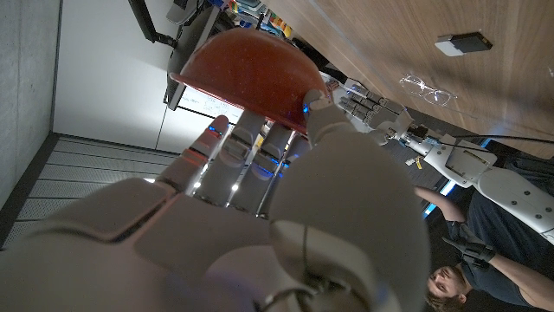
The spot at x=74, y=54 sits 5.7 feet from the camera.
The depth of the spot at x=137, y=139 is 7.6 feet.
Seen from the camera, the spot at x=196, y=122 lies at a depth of 8.4 feet.
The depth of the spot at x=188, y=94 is 6.9 feet.
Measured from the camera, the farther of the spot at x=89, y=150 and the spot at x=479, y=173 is the spot at x=89, y=150.
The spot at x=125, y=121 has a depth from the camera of 7.2 feet.
